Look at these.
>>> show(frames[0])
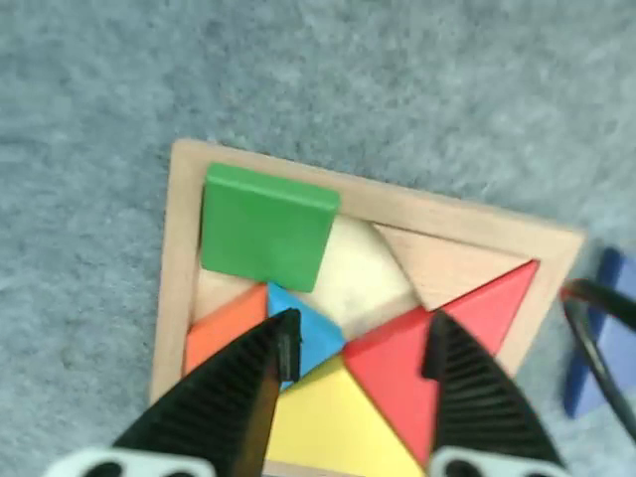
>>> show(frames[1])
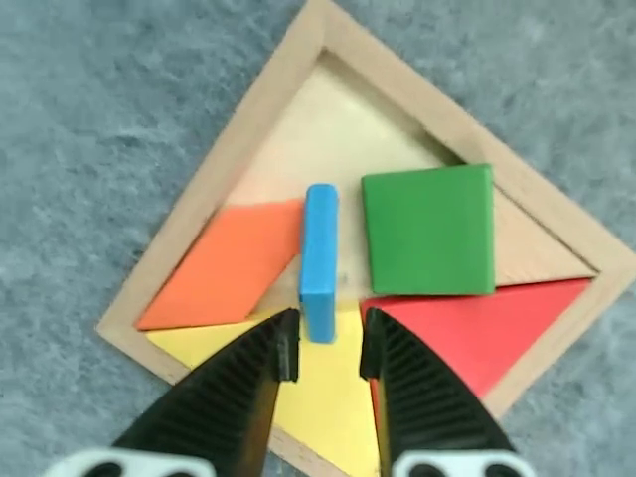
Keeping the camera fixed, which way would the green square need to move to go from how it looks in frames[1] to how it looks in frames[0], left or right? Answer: Left.
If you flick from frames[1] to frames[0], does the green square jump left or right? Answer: Left.
